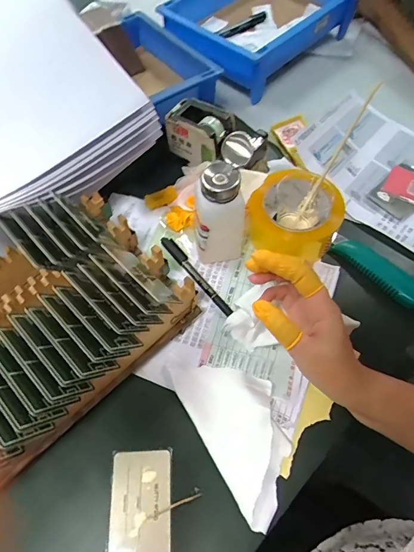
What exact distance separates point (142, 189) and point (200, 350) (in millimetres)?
302

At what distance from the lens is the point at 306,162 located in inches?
19.86

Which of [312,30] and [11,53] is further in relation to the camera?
[312,30]

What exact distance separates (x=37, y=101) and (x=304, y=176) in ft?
1.054

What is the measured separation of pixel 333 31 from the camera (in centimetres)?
65.0

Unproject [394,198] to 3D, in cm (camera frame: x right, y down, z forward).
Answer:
(25.3, -10.5, 49.9)

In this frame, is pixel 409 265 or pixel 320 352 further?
pixel 409 265

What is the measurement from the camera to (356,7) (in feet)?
2.050

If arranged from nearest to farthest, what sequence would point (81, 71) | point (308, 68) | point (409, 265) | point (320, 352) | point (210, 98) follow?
1. point (320, 352)
2. point (81, 71)
3. point (409, 265)
4. point (210, 98)
5. point (308, 68)

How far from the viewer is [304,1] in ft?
2.119

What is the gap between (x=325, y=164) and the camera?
502 millimetres

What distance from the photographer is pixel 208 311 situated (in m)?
0.432

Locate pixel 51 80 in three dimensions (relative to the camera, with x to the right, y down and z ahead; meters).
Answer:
(-0.177, -0.221, 0.420)

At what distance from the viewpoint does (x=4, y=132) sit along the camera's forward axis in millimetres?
417

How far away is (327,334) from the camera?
0.319 meters

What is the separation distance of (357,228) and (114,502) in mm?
420

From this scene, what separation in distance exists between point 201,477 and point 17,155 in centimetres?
38.7

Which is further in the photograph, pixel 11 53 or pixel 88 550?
pixel 11 53

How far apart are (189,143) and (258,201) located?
139 millimetres

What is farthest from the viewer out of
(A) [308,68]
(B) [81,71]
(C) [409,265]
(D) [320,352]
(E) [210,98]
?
(A) [308,68]

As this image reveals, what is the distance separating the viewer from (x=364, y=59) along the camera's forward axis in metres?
0.622

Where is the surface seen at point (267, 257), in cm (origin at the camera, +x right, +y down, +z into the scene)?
(5.2, -1.6, 31.8)

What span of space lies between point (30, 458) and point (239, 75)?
1.841 feet
